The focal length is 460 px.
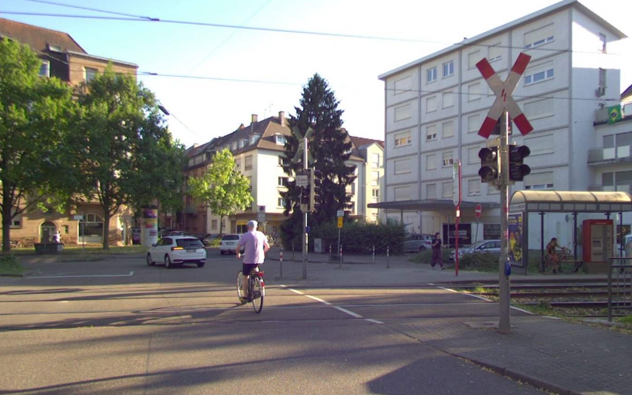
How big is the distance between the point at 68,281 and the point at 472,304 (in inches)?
482

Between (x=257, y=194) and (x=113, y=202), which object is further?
(x=257, y=194)

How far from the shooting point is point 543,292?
38.5 ft

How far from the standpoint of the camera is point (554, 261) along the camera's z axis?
52.2 ft

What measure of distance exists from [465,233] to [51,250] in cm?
3195

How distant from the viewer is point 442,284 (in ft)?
43.6

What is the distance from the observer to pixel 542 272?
1671cm

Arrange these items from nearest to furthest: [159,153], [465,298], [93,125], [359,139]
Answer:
[465,298] → [93,125] → [159,153] → [359,139]

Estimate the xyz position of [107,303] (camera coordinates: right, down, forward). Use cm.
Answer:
(-438, 218, 970)

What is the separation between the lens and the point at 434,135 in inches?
1938

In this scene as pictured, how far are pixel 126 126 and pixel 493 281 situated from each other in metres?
29.3

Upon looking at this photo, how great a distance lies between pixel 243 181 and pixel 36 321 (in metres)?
49.8

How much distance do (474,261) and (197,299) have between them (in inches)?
513

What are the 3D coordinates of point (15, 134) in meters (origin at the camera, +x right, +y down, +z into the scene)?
(-20.83, -4.21, 32.86)

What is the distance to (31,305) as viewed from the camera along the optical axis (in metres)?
9.55

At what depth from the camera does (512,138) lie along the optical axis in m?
38.9

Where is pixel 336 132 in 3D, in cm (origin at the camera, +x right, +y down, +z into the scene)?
(179, -538, 3904)

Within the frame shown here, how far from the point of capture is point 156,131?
37.3 m

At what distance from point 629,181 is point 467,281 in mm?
28957

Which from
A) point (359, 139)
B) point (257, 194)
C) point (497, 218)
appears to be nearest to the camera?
point (497, 218)

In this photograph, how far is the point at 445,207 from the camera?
137ft

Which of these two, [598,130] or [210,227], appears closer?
[598,130]
